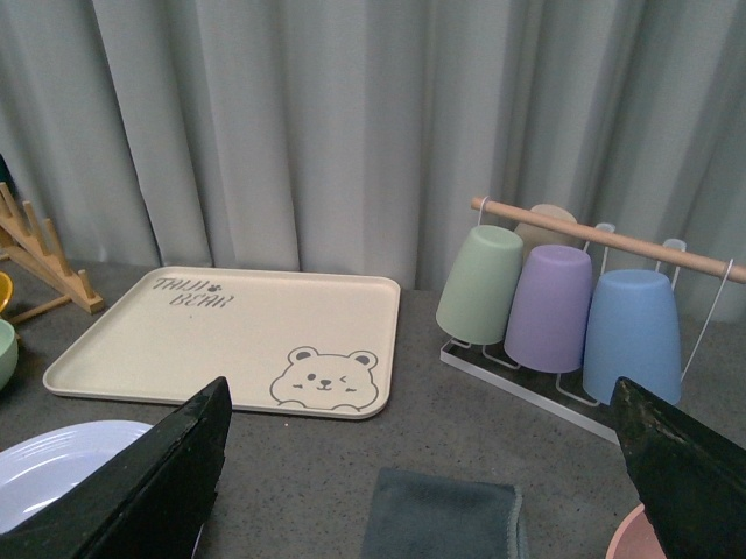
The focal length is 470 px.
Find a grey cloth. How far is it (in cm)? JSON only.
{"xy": [443, 517], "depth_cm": 36.0}
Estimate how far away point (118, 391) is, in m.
0.495
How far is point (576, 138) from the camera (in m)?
0.575
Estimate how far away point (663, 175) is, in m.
0.577
